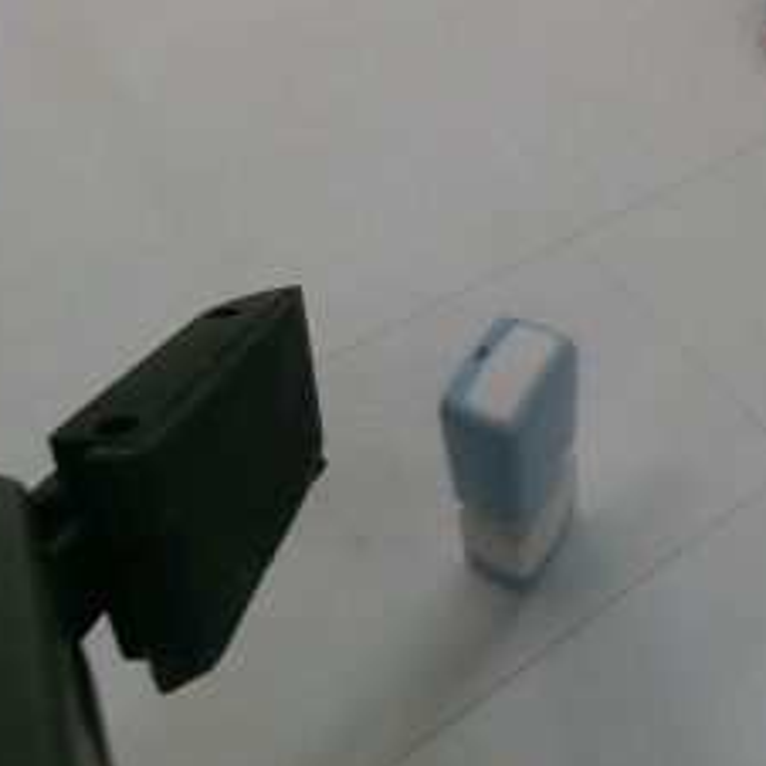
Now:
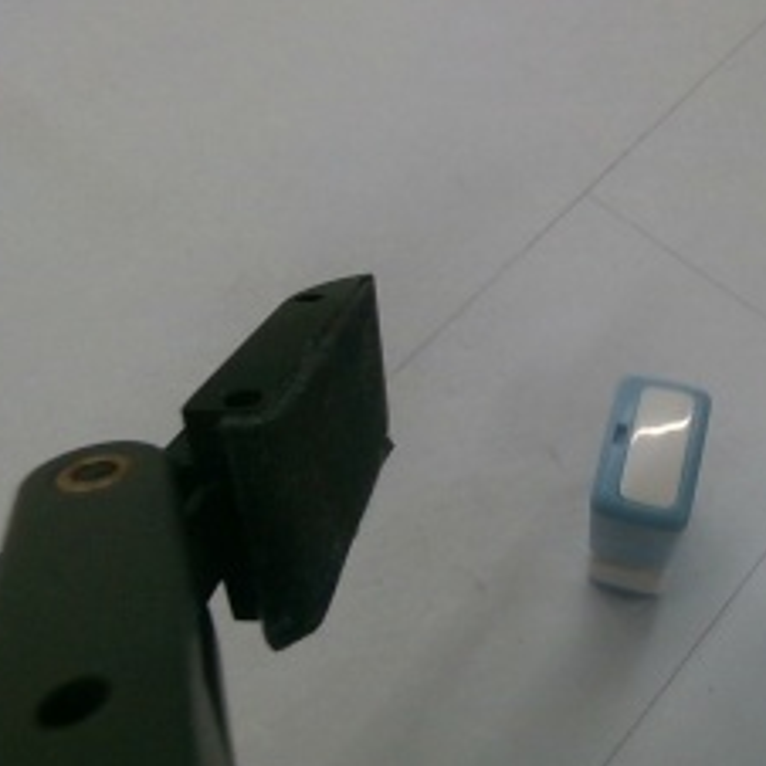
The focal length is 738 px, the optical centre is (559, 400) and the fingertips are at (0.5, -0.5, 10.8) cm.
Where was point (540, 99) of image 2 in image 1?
[551, 161]
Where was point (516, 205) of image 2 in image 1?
[504, 237]
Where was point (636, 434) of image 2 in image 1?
[496, 355]
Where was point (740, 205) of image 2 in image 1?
[707, 275]
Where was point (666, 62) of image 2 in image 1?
[671, 153]
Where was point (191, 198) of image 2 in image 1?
[227, 179]
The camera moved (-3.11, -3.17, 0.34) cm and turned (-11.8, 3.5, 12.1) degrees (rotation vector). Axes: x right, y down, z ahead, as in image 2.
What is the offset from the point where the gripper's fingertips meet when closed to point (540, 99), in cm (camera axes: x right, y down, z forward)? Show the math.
Match in image 1: (551, 161)
Lens distortion: small
Without the rotation = (551, 161) rotated by (11.8, -3.5, -12.1) degrees = (431, -9)
Disparity in x = 431 - 540 = -109 px
Pixels from centre = 431 - 559 = -128 px
Depth = (focal length · move right - pixels from centre · move ahead) / disparity = (738 · (-3.11) - (-128) · 0.34) / (-109) = (-2295.18 - (-43.52)) / (-109) = -2251.66 / (-109) = 20.7 cm
Right of the camera = (x - centre x) · depth / focal length = (540 - 559) · 20.7 / 738 = -0.5 cm
Down from the camera = (y - centre y) · depth / focal length = (99 - 400) · 20.7 / 738 = -8.4 cm
Offset = (right, down, depth) - fingertips = (-0.5, -8.4, 20.7) - (0.5, -0.5, 10.8) = (-1.0, -7.9, 9.9) cm
Between the fingers? no
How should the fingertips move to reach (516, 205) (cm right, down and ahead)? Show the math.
Match in image 1: (504, 237)
Lens distortion: small
Without the rotation = (504, 237) rotated by (11.8, -3.5, -12.1) degrees = (401, 88)
Disparity in y = 88 - 205 = -117 px
Pixels from centre = 88 - 400 = -312 px
Depth = (focal length · move down - pixels from centre · move ahead) / disparity = (738 · (-3.17) - (-312) · 0.34) / (-117) = (-2339.46 - (-106.08)) / (-117) = -2233.38 / (-117) = 19.1 cm
Right of the camera = (x - centre x) · depth / focal length = (516 - 559) · 19.1 / 738 = -1.1 cm
Down from the camera = (y - centre y) · depth / focal length = (205 - 400) · 19.1 / 738 = -5.0 cm
Offset = (right, down, depth) - fingertips = (-1.1, -5.0, 19.1) - (0.5, -0.5, 10.8) = (-1.6, -4.5, 8.3) cm
Between the fingers? no
